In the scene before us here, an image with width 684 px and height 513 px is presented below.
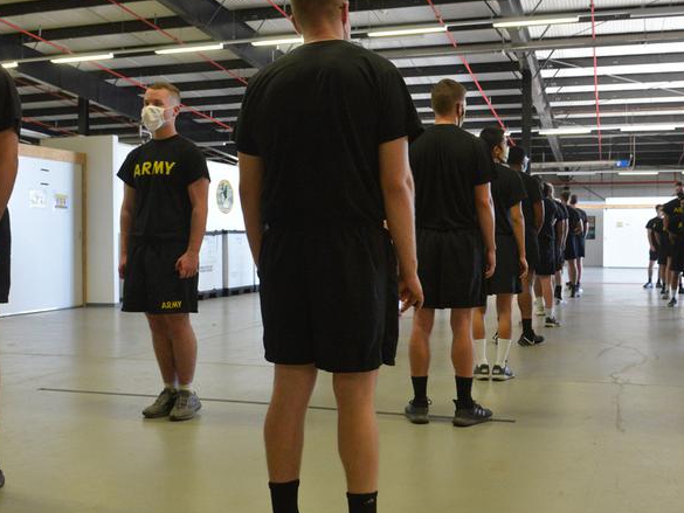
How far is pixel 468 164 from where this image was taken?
3182 mm

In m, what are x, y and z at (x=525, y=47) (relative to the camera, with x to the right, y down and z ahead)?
(3.15, -3.58, 11.14)

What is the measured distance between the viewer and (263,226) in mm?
1865

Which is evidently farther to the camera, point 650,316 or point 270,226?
point 650,316

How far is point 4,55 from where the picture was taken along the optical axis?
12747mm

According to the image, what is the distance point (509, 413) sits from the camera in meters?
3.43

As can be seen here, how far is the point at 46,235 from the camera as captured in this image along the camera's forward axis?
9.63 metres

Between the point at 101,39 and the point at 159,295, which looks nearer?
the point at 159,295

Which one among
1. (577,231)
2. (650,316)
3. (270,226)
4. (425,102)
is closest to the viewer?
(270,226)

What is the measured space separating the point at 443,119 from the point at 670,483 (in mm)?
1891

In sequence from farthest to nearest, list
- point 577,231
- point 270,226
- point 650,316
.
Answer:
1. point 577,231
2. point 650,316
3. point 270,226

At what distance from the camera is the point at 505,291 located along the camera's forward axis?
420 cm

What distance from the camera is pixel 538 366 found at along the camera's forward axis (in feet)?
15.5

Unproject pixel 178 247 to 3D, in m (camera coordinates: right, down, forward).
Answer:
(-0.83, -0.05, 3.45)

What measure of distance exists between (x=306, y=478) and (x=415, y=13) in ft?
34.8

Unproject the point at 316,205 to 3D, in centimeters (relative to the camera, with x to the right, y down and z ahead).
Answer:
(-6, -13, 171)

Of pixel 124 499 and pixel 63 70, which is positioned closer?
pixel 124 499

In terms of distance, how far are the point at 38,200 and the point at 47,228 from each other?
42 centimetres

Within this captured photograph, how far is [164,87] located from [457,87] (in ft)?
5.00

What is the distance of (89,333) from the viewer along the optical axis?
695 centimetres

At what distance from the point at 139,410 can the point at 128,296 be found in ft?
2.06

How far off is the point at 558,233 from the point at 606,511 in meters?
6.19

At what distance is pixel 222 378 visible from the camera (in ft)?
14.6
